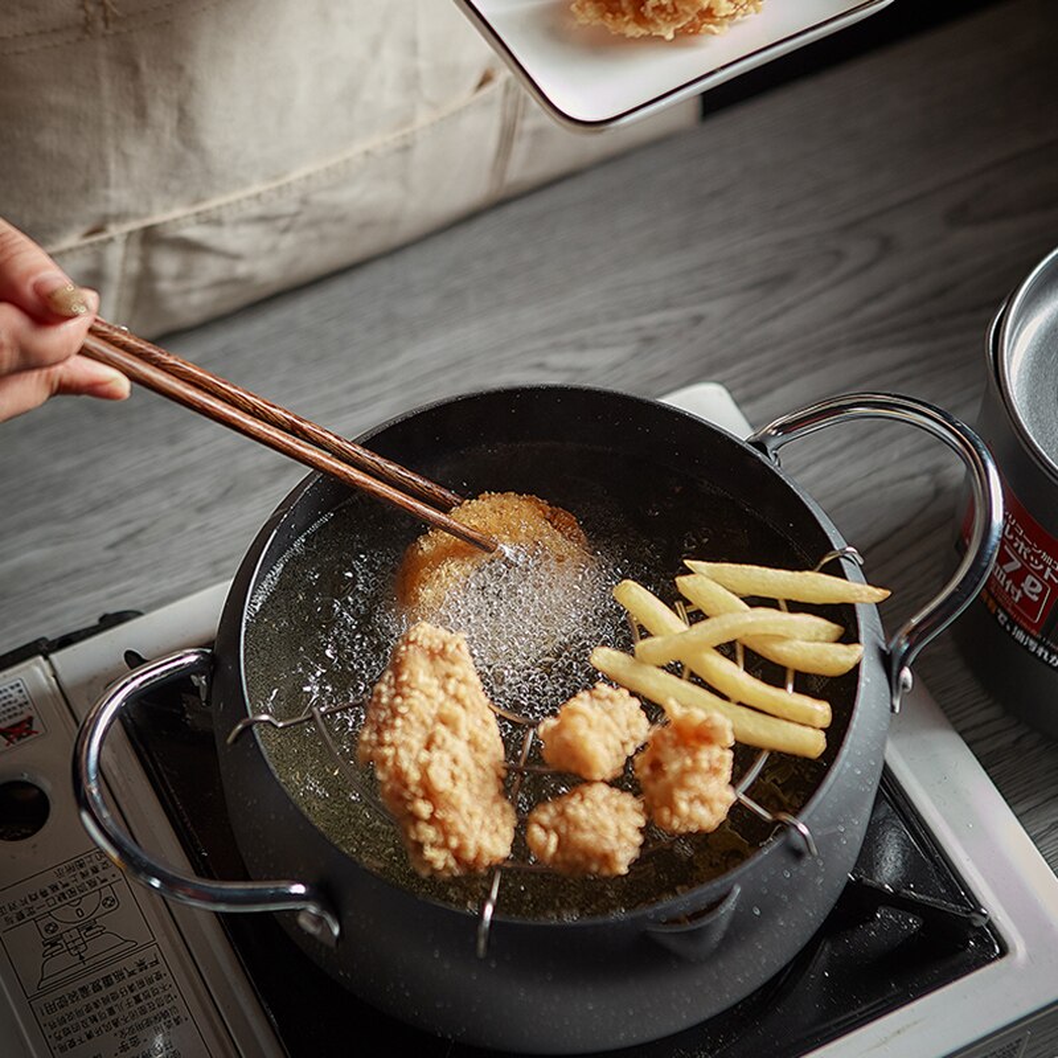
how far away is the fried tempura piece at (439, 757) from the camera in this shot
66.9 cm
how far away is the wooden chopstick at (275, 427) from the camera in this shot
72.5 cm
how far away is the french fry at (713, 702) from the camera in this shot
68.0 cm
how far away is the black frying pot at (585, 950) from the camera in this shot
65.0 cm
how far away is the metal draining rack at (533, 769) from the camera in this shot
70.2 cm
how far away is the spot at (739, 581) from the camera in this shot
70.9 cm
